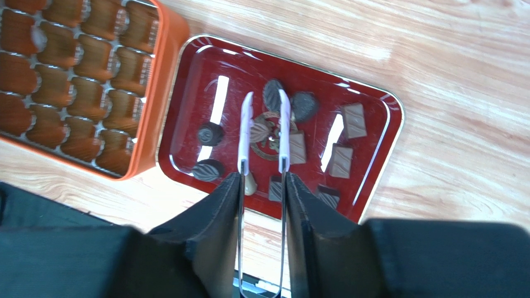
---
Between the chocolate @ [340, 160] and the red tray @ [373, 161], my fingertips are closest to the chocolate.
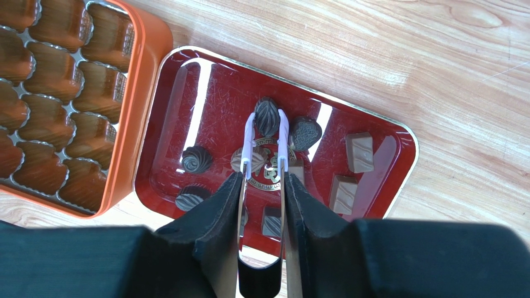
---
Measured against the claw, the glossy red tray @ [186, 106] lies left.
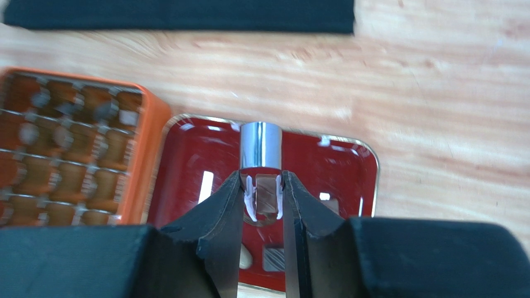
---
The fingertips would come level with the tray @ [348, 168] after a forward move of 89 millimetres.
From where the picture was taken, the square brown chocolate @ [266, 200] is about 131 millimetres away.
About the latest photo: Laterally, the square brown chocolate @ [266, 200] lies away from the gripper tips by 3 millimetres to the right.
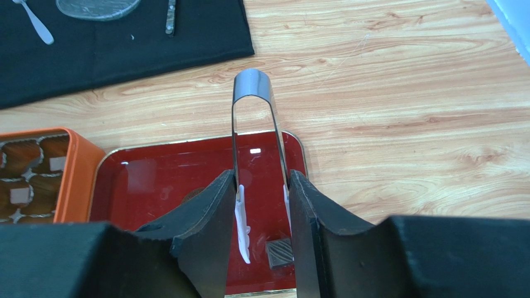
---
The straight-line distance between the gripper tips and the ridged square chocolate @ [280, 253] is 144 millimetres.
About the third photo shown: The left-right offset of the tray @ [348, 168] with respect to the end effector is 97 millimetres to the right.
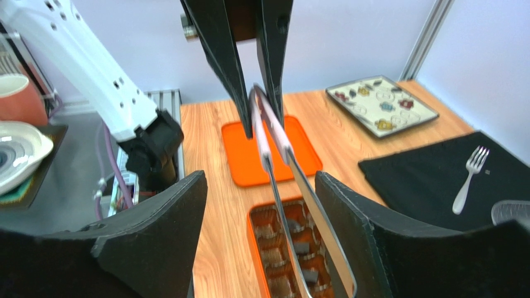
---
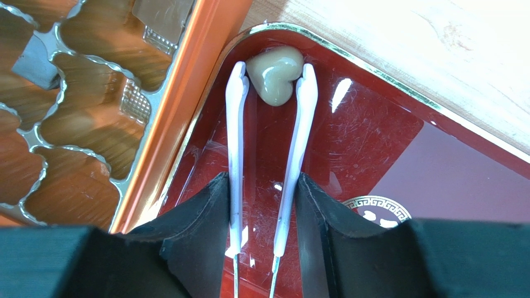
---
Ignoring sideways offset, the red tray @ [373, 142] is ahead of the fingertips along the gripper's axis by 12 millimetres.
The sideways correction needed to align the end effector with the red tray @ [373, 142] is 61 millimetres to the right.
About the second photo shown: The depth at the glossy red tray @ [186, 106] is 256 millimetres.
